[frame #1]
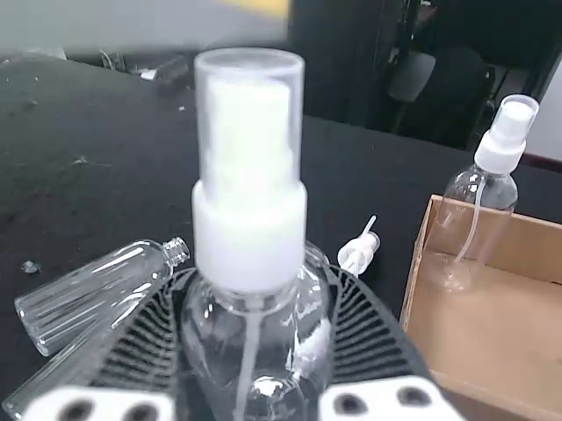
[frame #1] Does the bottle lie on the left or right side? right
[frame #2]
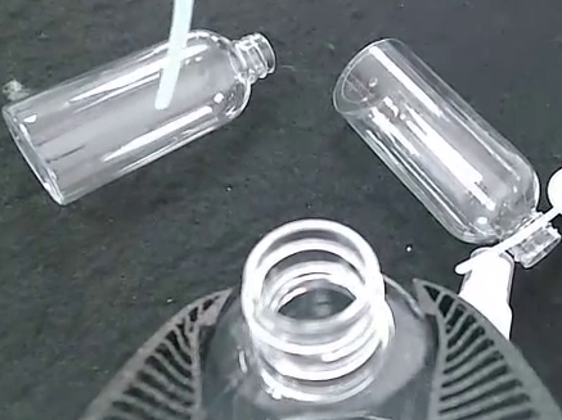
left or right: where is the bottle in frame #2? left
